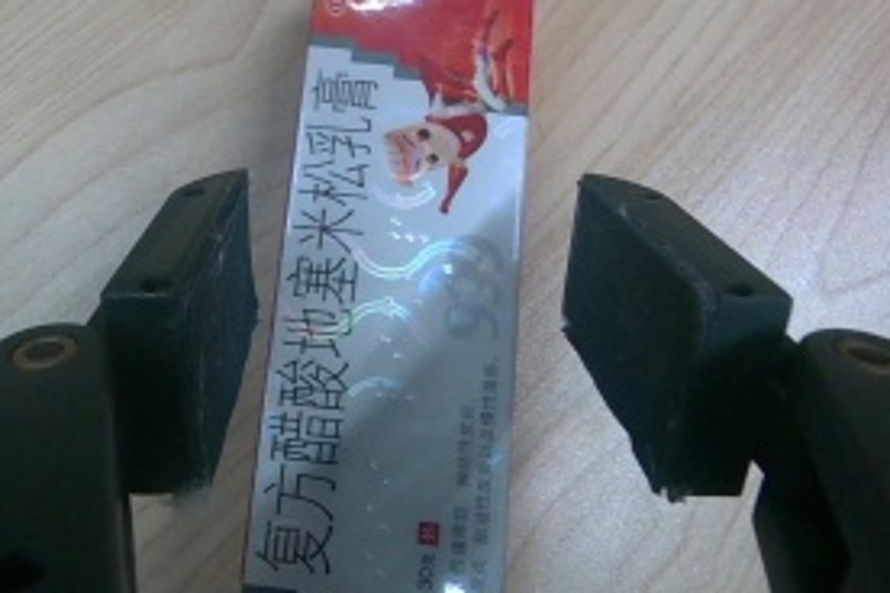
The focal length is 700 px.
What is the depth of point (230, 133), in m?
0.14
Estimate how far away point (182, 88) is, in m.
0.15
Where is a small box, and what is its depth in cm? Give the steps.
Location: (407, 288)
Opposite edges: (277, 276), (519, 288)
Size in the image = sqrt((519 - 277)^2 + (288 - 276)^2) = 242 px
Physical size: about 3.9 cm
Depth = focal length * physical size / size in the image = 700 * 3.9 / 242 = 11.3 cm
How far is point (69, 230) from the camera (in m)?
0.14
